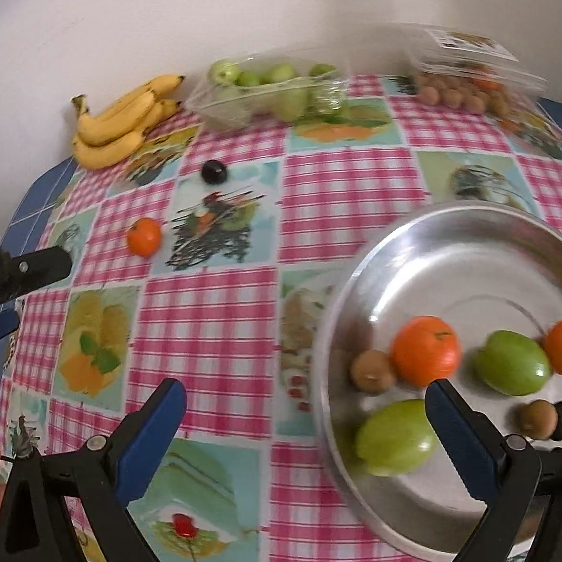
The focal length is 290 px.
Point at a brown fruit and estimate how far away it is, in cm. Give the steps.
Position in the image: (372, 374)
Edge pixels: (351, 380), (390, 364)
Size in the image = √((390 - 351)² + (380 - 364)²) = 42 px
Real size ≈ 2.4 cm
Distance from the camera = focal length · real size / size in the image = 290 · 2.4 / 42 = 16.6 cm
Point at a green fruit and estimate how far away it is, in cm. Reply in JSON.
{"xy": [512, 363], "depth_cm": 13.1}
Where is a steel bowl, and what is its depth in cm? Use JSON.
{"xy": [483, 266], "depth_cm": 18.6}
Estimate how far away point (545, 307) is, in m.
0.165
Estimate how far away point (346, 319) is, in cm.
16.7
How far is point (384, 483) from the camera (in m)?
0.139
